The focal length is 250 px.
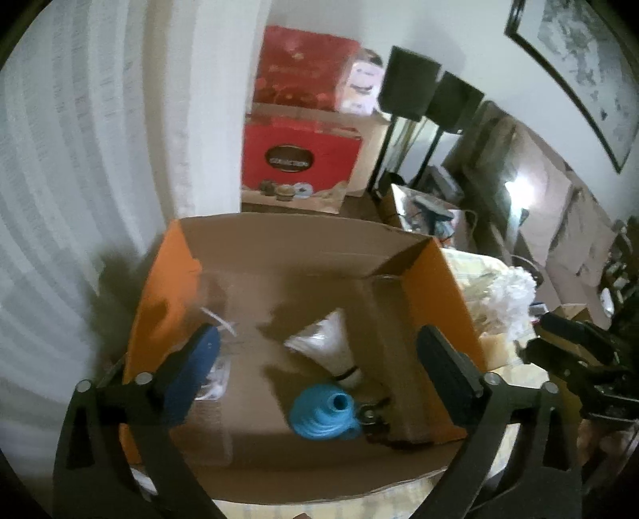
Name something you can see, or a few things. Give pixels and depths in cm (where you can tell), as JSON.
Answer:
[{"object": "white cable", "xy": [216, 371]}, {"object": "white fluffy duster", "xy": [511, 296], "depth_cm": 28.6}, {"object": "white curtain", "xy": [80, 160]}, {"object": "orange cardboard box", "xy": [443, 280], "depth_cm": 24.9}, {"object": "white shuttlecock", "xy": [324, 343], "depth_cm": 21.3}]

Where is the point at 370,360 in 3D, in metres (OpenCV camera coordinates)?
(0.060, 0.116, 0.257)

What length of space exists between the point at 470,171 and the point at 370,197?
1.795 ft

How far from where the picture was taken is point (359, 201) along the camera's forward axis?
767mm

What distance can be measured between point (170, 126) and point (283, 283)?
0.744ft

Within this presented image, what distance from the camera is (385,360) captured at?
25.9cm

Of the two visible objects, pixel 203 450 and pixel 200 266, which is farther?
pixel 200 266

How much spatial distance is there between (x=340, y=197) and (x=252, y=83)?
37.9 centimetres

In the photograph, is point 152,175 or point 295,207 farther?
point 295,207

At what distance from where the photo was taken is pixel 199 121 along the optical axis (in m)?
0.221

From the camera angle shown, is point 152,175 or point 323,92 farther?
point 323,92

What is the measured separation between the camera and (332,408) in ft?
0.558

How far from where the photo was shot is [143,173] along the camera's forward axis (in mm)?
223

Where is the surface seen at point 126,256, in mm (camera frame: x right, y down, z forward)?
(-272, 0, 275)

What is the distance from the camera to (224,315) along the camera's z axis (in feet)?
0.853

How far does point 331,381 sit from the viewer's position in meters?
0.235

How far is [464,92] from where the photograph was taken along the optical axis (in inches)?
23.73

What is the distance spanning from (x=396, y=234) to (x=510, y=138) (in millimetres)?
949
